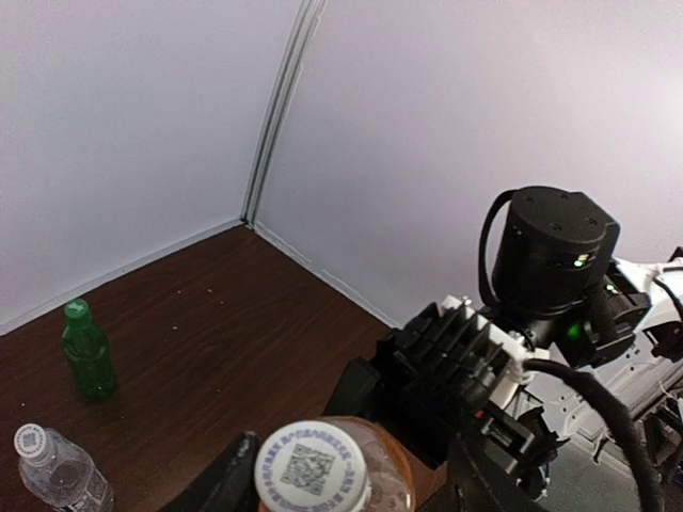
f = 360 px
Q1. Suppose the picture is reflected across a vertical line. Would the small green bottle at pixel (83, 340) then sit to the right or left of the white cap at pixel (312, 468)?
A1. Right

Q2. If a divider were set up midway between the white cap at pixel (312, 468) and the small green bottle at pixel (83, 340), which compartment would the white cap at pixel (312, 468) end up in, from the camera's view: left or right?
A2. Right

Q3. Assuming the white cap at pixel (312, 468) and the small green bottle at pixel (83, 340) were identical in real size, which would cover fewer pixels, the white cap at pixel (312, 468) or the small green bottle at pixel (83, 340)?
A3. The small green bottle

Q4. When painting this scene from back to front, would the small green bottle at pixel (83, 340) be painted before the white cap at pixel (312, 468)?
A4. Yes

